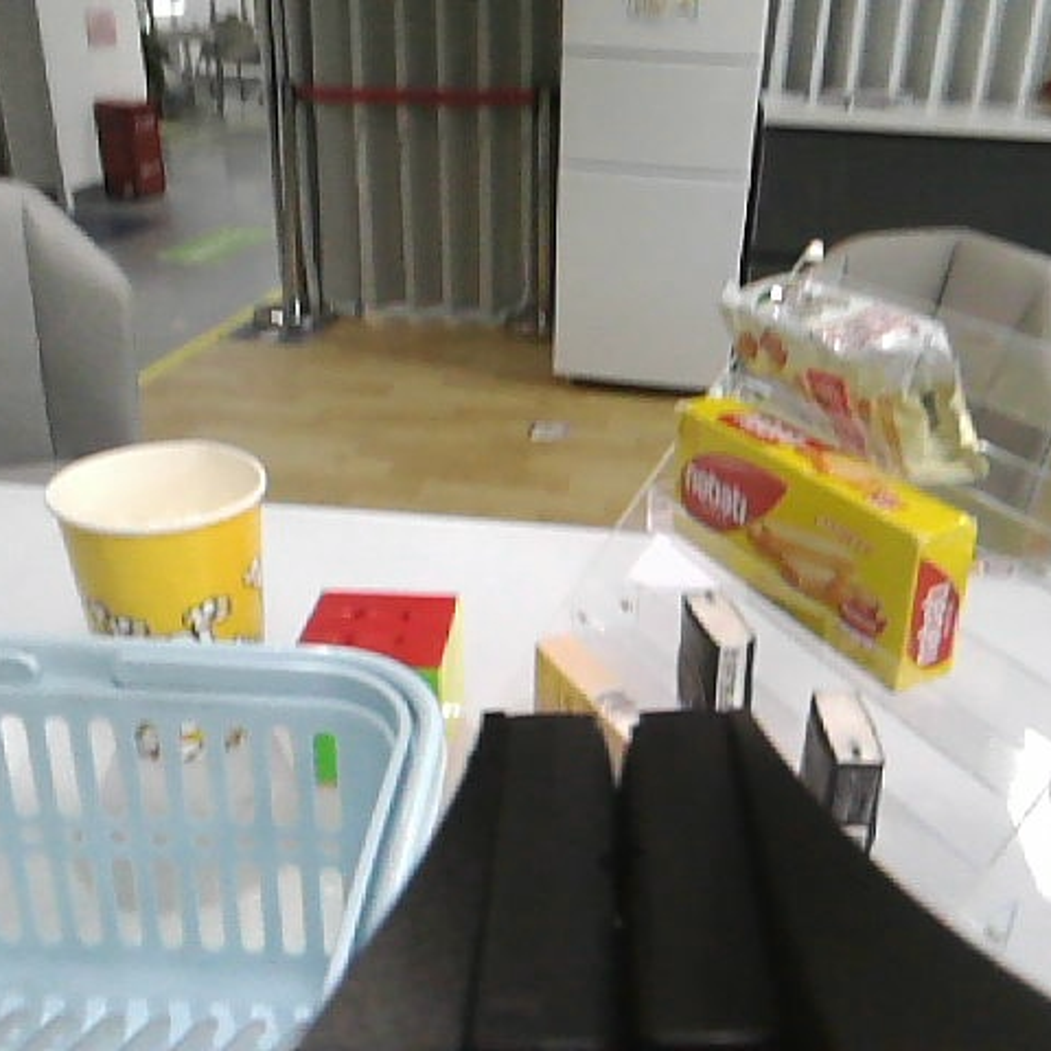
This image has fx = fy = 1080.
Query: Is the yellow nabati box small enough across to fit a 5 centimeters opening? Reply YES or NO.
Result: NO
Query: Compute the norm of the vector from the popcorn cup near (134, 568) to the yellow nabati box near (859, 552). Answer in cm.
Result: 38.8 centimeters
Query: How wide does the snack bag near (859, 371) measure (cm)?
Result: 7.6 centimeters
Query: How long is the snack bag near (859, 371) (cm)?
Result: 14.3 centimeters
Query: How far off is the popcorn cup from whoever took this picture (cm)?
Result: 59.6 centimeters
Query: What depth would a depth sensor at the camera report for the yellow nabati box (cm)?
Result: 51.9 centimeters
